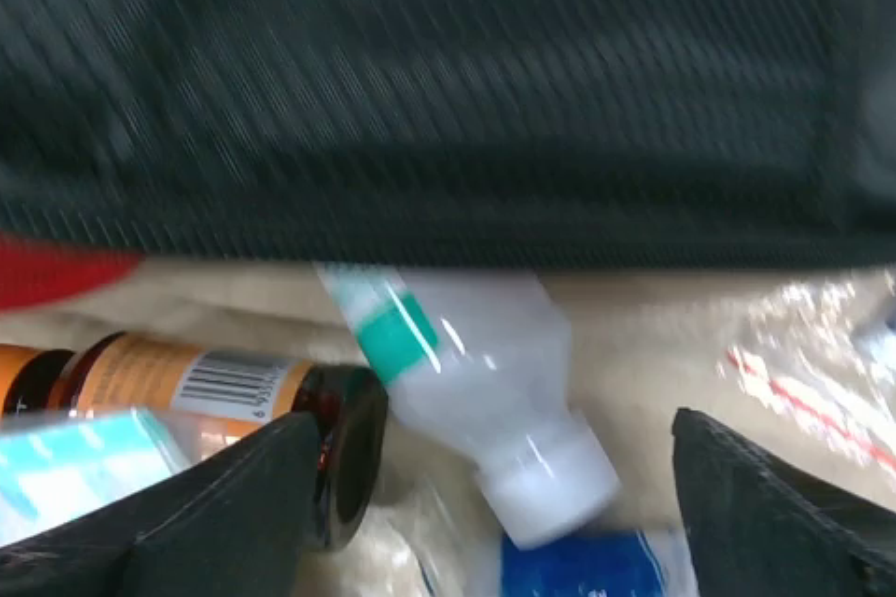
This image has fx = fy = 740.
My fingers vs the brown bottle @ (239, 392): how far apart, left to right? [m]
0.052 m left
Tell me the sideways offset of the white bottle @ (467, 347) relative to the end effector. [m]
0.005 m left
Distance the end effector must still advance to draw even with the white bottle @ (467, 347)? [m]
0.013 m
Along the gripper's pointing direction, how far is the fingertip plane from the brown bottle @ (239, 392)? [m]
0.008 m
